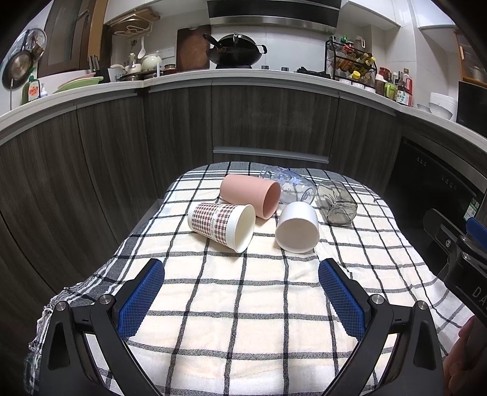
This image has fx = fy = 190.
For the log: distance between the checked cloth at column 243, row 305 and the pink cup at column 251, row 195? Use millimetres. About 184mm, straight-line.
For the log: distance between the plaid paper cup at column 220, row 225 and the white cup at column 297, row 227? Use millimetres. About 108mm, straight-line.
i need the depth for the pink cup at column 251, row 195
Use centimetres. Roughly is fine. Maybe 32cm.
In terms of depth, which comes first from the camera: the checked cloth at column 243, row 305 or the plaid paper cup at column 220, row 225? That would be the checked cloth.
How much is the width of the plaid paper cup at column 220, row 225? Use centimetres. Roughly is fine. Looks like 6cm.
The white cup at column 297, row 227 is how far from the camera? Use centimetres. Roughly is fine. 26cm or so.
